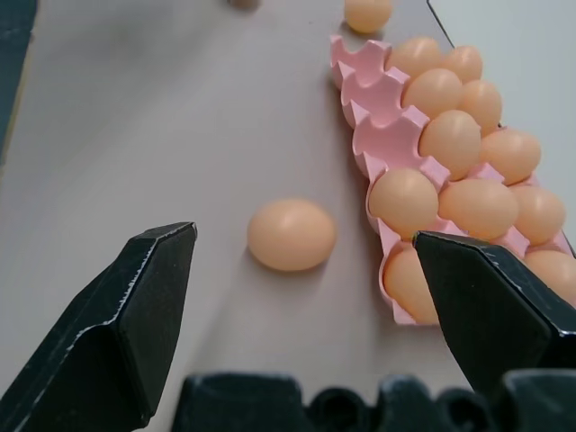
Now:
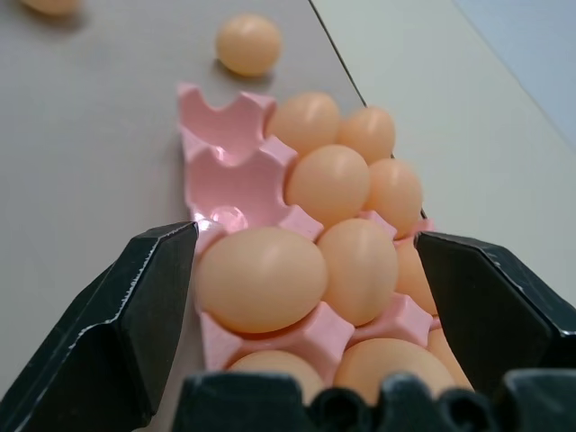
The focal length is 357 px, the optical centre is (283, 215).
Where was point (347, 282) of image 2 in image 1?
[447, 144]
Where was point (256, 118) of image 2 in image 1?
[380, 58]
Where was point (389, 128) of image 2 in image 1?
[477, 60]
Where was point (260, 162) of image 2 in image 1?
[386, 83]
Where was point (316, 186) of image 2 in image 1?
[424, 94]
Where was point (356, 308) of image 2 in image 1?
[452, 161]
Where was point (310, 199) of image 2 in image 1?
[421, 103]
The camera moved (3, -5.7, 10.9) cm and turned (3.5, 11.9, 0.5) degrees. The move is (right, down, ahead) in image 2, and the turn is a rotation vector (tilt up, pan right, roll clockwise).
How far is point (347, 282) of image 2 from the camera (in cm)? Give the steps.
Match in image 1: (447, 144)
Lens distortion: small
With the camera's turn undone = (447, 144) rotated by (-3.5, -11.9, -0.5) degrees = (362, 170)
Disparity in y = 170 − 282 = -112 px
Pixels from centre = 170 − 215 = -45 px
Depth = (focal length × move down − pixels from centre × move ahead) ÷ disparity = (357 × (-5.7) − (-45) × 10.9) ÷ (-112) = (-2034.9 − (-490.5)) ÷ (-112) = -1544.4 ÷ (-112) = 13.8 cm
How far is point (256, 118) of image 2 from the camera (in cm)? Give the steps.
Match in image 1: (380, 58)
Lens distortion: small
With the camera's turn undone = (380, 58) rotated by (-3.5, -11.9, -0.5) degrees = (301, 88)
Disparity in x = 301 − 256 = 45 px
Pixels from centre = 301 − 283 = 18 px
Depth = (focal length × move right − pixels from centre × move ahead) ÷ disparity = (357 × 3 − 18 × 10.9) ÷ 45 = (1071 − 196.2) ÷ 45 = 874.8 ÷ 45 = 19.4 cm
